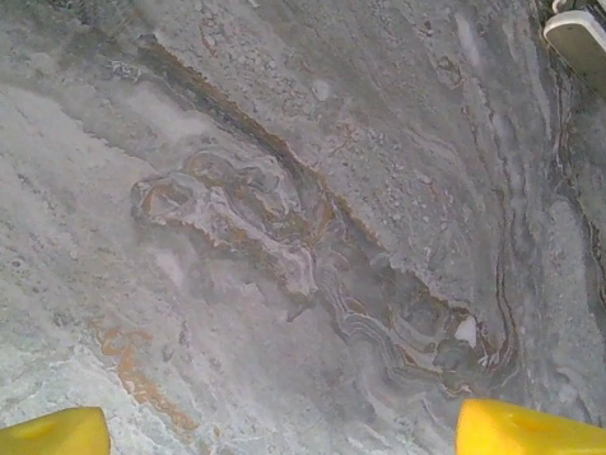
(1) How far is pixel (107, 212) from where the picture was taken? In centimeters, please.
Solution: 19.9 centimeters.
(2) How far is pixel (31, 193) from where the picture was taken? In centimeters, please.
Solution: 18.3 centimeters.
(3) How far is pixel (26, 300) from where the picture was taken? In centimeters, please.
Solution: 18.3 centimeters.
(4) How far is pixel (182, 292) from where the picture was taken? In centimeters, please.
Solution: 21.8 centimeters.
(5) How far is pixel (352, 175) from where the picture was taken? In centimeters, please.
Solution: 26.6 centimeters.
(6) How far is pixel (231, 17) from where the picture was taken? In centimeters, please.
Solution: 22.5 centimeters.
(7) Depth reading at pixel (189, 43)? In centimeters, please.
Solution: 21.4 centimeters.
